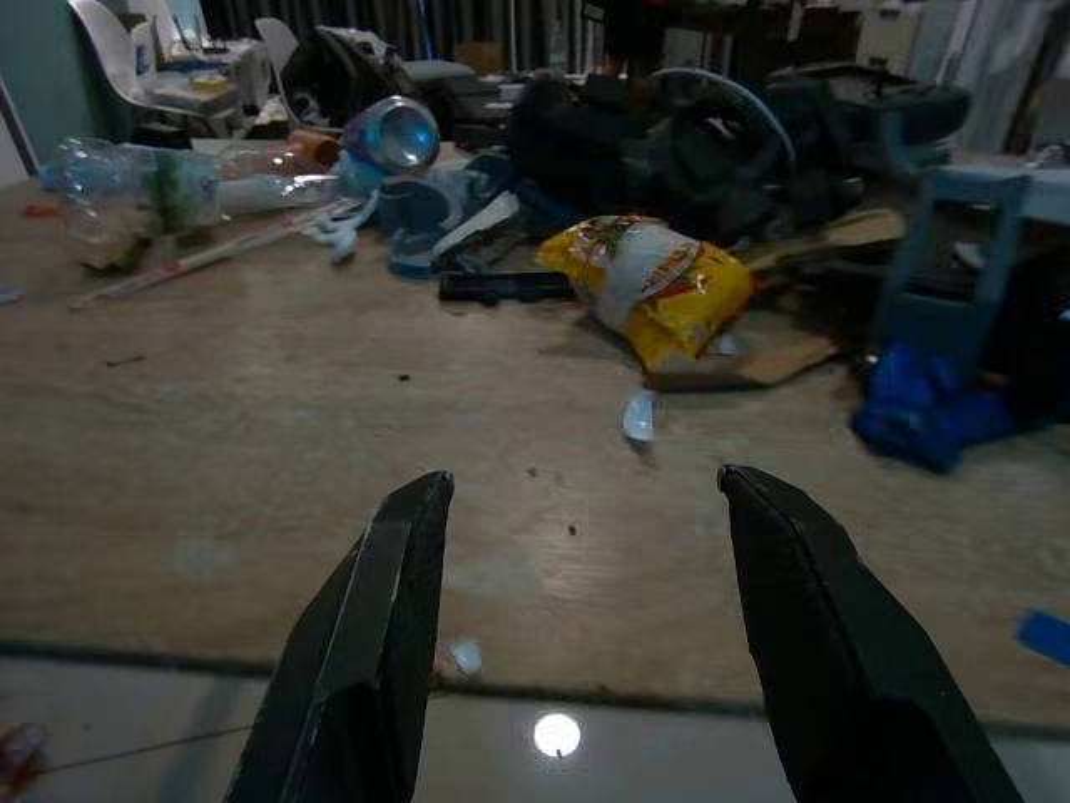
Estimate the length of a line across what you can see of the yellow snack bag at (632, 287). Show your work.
Actual size ≈ 6.1 cm
Endpoints: (600, 319), (684, 236)
Size in the image = √((684 − 600)² + (319 − 236)²) = 118 px
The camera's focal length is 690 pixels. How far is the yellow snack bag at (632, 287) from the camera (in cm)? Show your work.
Depth = focal length × actual size / size in the image = 690 × 6.1 / 118 = 35.7 cm
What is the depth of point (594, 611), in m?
0.203
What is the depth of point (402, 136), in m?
0.578
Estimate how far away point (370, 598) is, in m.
0.077
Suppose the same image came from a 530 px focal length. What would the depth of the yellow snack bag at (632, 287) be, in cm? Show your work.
Depth = focal length × actual size / size in the image = 530 × 6.1 / 118 = 27.4 cm
